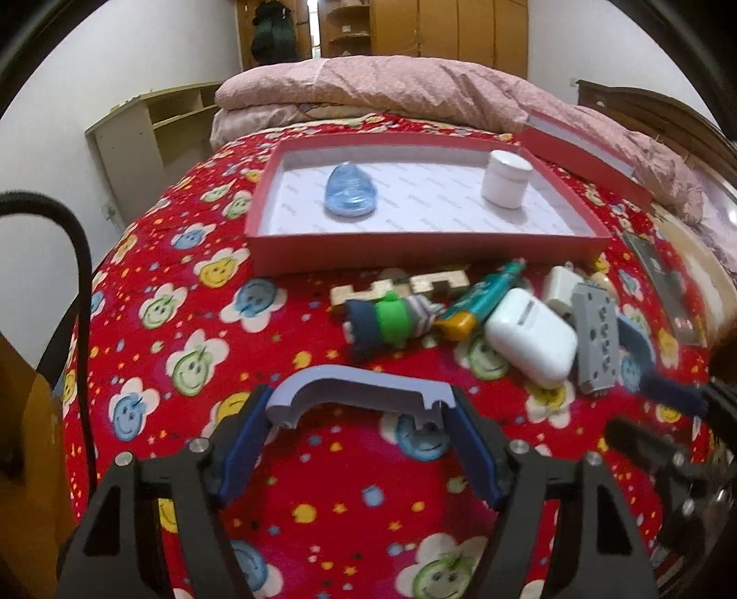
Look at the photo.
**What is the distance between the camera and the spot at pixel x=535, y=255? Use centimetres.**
17.1 centimetres.

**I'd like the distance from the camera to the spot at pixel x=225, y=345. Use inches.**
5.7 inches.

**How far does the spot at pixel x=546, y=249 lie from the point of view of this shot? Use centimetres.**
16.5 centimetres.

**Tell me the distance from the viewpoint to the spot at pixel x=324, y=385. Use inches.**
4.4 inches.

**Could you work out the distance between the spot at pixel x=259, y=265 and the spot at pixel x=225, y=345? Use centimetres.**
5.3 centimetres.

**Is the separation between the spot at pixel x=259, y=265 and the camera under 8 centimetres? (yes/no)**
No.

